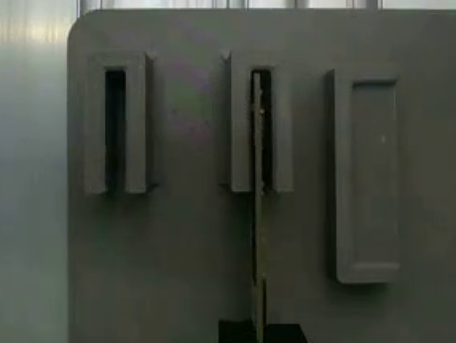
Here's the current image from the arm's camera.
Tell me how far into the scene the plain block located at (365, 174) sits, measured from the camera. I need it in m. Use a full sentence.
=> The camera sees the plain block located at (365, 174) at a depth of 0.171 m.
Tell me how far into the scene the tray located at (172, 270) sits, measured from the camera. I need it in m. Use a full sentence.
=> The camera sees the tray located at (172, 270) at a depth of 0.177 m.
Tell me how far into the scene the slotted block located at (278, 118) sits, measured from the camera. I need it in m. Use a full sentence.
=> The camera sees the slotted block located at (278, 118) at a depth of 0.156 m.
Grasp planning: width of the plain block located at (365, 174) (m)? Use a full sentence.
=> Width-wise, the plain block located at (365, 174) comes in at 0.018 m.
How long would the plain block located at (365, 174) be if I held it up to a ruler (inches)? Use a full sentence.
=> The actual length of the plain block located at (365, 174) is close to 2.3 in.
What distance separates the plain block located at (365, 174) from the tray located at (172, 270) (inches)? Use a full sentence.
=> In the real scene, the plain block located at (365, 174) and the tray located at (172, 270) are separated by 2.4 in, point to point.
